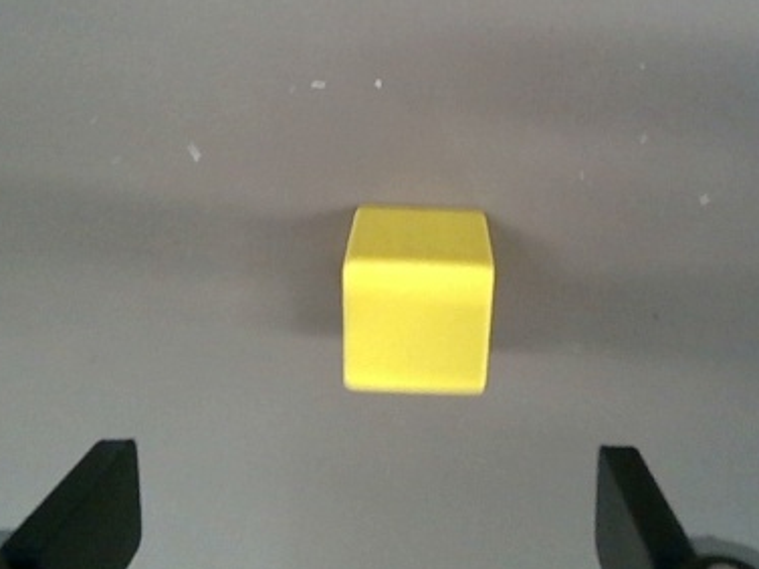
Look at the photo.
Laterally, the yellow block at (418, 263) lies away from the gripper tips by 9 millimetres right.
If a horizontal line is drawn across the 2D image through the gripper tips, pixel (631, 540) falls below it.
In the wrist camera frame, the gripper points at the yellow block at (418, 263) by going up.
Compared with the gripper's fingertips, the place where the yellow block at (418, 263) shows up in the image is higher.
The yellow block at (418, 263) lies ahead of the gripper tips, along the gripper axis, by 100 millimetres.
